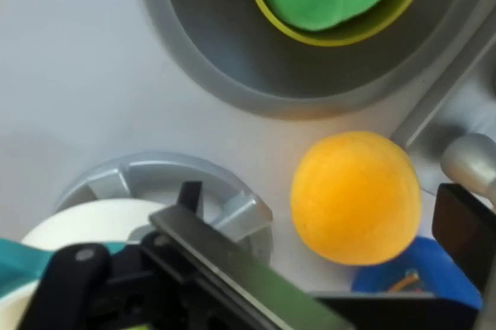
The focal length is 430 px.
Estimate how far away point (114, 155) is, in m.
0.229
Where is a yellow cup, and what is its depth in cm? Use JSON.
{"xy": [377, 18], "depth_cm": 19.0}
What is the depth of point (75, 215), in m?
0.181
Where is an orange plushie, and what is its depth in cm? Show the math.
Pixel: (356, 191)
Endpoints: (355, 132), (355, 264)
Size in pixels = 264 − 132 = 132 px
Real size ≈ 6.1 cm
Distance from the camera = focal length × real size / size in pixels = 430 × 6.1 / 132 = 19.9 cm
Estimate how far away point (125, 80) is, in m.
0.211
